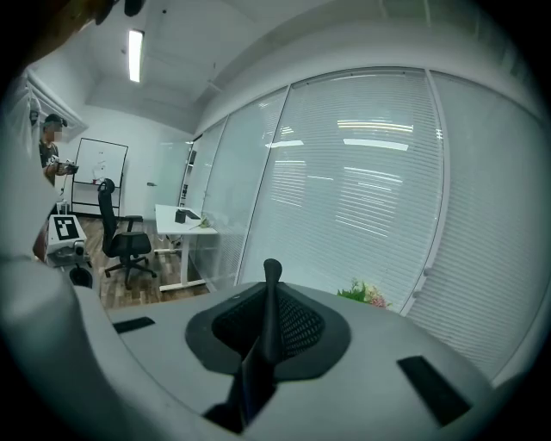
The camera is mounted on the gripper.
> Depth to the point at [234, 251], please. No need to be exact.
118 cm
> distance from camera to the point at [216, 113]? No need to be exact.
213 cm
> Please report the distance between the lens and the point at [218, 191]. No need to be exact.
152 cm
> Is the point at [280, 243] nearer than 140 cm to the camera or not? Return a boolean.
true
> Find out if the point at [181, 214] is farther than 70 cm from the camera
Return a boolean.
true
